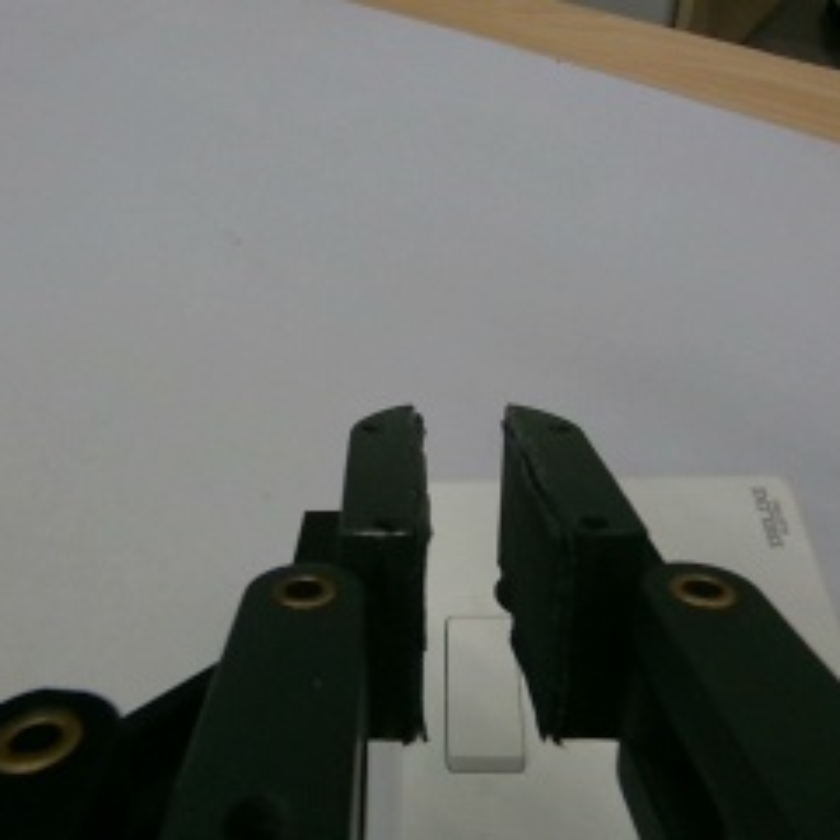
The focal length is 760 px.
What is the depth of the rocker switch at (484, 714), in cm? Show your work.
Actual span ≈ 2.9 cm
Endpoints: (484, 617), (484, 771)
Span in the image = 771 - 617 = 154 px
Depth = focal length * actual span / span in the image = 760 * 2.9 / 154 = 14.3 cm
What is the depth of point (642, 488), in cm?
17.0
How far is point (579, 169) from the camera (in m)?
0.289
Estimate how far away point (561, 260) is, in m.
0.257
